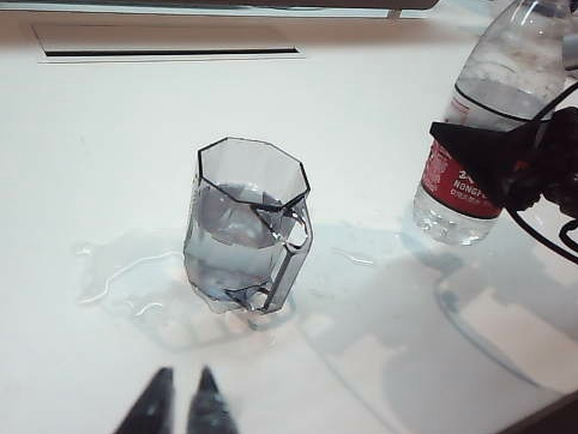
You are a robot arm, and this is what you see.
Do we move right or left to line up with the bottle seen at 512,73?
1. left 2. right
2
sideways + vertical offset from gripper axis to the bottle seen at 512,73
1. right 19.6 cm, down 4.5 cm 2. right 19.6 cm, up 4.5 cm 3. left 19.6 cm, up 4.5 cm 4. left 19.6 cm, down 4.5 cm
1
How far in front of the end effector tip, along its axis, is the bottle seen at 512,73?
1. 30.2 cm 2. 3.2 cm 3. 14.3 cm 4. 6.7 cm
1
